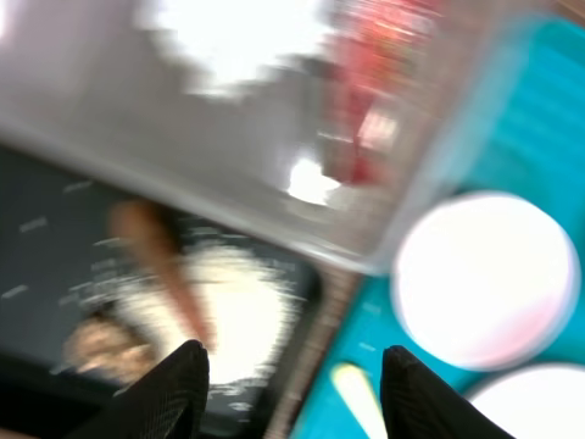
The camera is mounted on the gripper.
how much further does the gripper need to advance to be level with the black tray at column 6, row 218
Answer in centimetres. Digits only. 17.4
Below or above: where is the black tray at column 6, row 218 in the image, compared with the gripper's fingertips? above
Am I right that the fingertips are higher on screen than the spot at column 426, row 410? yes
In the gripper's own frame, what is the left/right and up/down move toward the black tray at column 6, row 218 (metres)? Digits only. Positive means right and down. [-0.201, 0.046]
